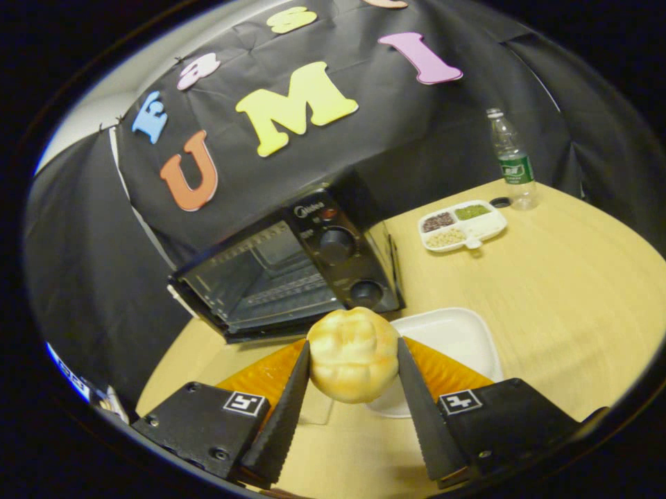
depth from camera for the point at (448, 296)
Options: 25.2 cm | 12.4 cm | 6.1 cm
25.2 cm
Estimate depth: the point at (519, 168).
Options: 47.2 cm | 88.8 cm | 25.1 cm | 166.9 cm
25.1 cm
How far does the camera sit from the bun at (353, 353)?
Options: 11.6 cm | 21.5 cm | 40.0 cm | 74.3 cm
11.6 cm
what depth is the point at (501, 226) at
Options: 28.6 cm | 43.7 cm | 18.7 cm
28.6 cm
